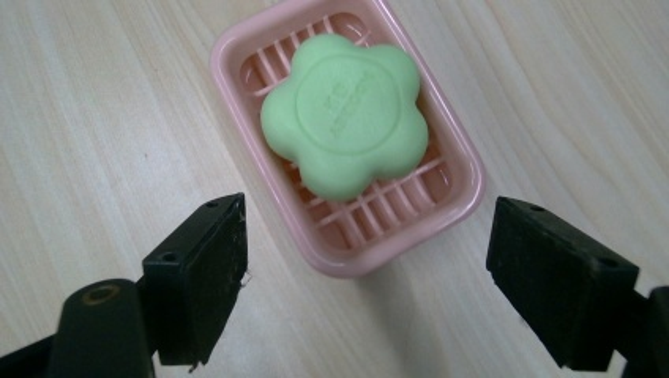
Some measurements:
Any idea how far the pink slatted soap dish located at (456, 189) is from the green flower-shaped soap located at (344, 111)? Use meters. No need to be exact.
Roughly 0.06 m
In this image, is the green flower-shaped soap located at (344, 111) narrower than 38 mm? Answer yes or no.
No
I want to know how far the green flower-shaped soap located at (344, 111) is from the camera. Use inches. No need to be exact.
Roughly 5 in
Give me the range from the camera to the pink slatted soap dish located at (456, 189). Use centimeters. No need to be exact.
Roughly 15 cm
